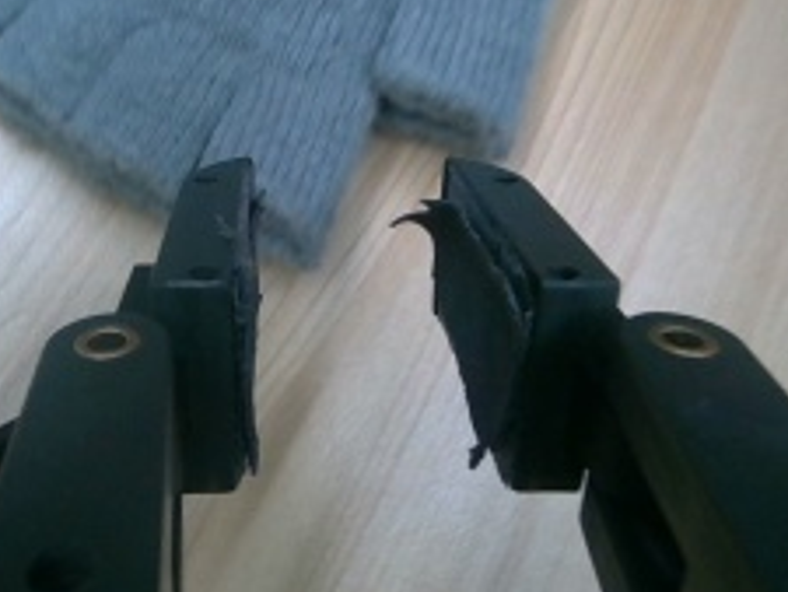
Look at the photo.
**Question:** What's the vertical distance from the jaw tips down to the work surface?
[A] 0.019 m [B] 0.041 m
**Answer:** B

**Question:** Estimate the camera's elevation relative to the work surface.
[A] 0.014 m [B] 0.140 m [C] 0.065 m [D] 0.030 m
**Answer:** B

